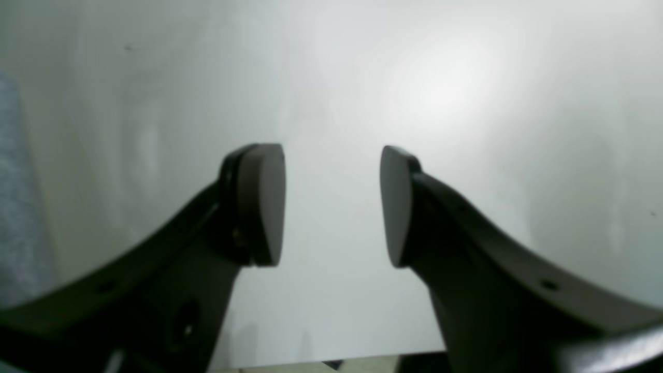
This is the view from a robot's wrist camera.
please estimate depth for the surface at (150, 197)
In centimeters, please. 23.4cm
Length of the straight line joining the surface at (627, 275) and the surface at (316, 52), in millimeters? 422mm
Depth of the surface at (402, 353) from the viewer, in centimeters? 26.2cm
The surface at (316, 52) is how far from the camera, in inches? 10.8in
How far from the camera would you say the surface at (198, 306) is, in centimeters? 7.2cm
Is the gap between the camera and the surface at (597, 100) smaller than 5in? no
